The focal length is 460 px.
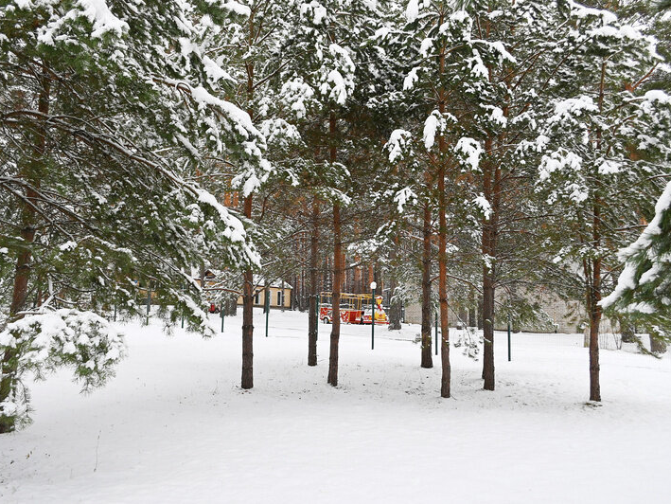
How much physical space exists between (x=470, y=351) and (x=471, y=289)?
2.33 metres

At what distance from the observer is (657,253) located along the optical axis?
3189mm

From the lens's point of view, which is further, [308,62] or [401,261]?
[401,261]

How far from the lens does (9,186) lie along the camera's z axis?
21.2 feet

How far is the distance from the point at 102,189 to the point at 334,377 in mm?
6613

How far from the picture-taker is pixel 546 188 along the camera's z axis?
9.62m

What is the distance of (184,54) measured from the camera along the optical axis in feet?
19.4

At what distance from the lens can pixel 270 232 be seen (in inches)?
431

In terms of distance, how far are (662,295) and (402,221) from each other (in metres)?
6.58

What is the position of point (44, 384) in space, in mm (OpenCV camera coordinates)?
(-6955, 3162, 11021)

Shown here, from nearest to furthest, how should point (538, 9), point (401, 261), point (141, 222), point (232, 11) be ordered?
point (232, 11) < point (141, 222) < point (538, 9) < point (401, 261)

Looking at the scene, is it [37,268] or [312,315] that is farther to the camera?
[312,315]

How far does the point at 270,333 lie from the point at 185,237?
14308 millimetres

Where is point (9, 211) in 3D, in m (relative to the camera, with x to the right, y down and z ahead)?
(-5.00, -0.62, 7.07)

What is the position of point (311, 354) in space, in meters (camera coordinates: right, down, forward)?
(-0.68, 2.96, 13.23)

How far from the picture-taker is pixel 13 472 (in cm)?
577

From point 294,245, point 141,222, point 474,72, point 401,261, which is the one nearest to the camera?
point 141,222

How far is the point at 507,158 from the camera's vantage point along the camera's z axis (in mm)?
10481

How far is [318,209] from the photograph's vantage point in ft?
38.1

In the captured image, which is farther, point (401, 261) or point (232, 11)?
point (401, 261)

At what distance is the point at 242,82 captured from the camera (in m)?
10.4

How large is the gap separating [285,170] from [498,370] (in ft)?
30.2

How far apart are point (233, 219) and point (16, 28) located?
10.1 feet
